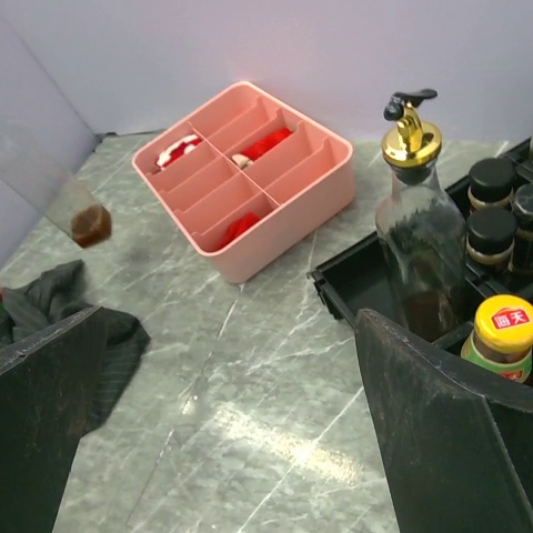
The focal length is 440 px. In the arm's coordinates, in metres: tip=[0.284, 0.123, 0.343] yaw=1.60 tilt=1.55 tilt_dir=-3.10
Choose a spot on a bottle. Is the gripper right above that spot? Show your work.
Bottle: at (419, 221)
Where the gripper would land: (374, 500)
Offset right in the image ~ 0.083 m
Offset up in the image ~ 0.136 m
Image right, in the arm's axes = (cos(yaw), sin(yaw)) = (cos(1.60), sin(1.60)) = (-0.029, 1.000)
Image up, in the arm's axes = (-sin(yaw), cos(yaw)) = (-1.000, -0.029)
Move = offset right * image right + offset up * image up = 0.083 * (-0.029, 1.000) + 0.136 * (-1.000, -0.029) = (-0.138, 0.079) m
Target = tip + move = (0.284, 0.123) + (-0.138, 0.079) = (0.146, 0.202) m
Length of the move = sqrt((-0.138)**2 + 0.079**2) = 0.159 m
Lined up (within 0.02 m)? 0.159 >= 0.02, so no
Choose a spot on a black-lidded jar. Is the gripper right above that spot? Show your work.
Black-lidded jar: at (491, 174)
Where the gripper would land: (374, 500)
Offset right in the image ~ 0.170 m
Offset up in the image ~ 0.254 m
Image right, in the arm's axes = (cos(yaw), sin(yaw)) = (cos(1.60), sin(1.60)) = (-0.029, 1.000)
Image up, in the arm's axes = (-sin(yaw), cos(yaw)) = (-1.000, -0.029)
Move = offset right * image right + offset up * image up = 0.170 * (-0.029, 1.000) + 0.254 * (-1.000, -0.029) = (-0.259, 0.163) m
Target = tip + move = (0.284, 0.123) + (-0.259, 0.163) = (0.025, 0.286) m
Length of the move = sqrt((-0.259)**2 + 0.163**2) = 0.306 m
Lined up (within 0.02 m)? 0.306 >= 0.02, so no
